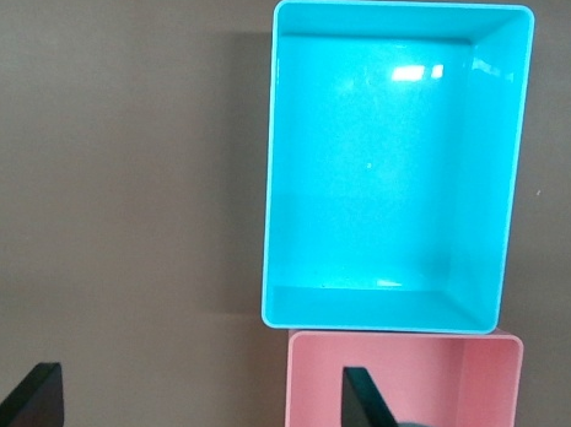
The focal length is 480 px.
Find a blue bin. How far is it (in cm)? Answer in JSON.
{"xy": [397, 97], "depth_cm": 54.8}
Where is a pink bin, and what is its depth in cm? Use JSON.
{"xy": [451, 383], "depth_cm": 59.6}
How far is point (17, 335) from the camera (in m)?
0.601
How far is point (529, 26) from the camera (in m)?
0.436
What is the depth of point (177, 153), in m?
0.563
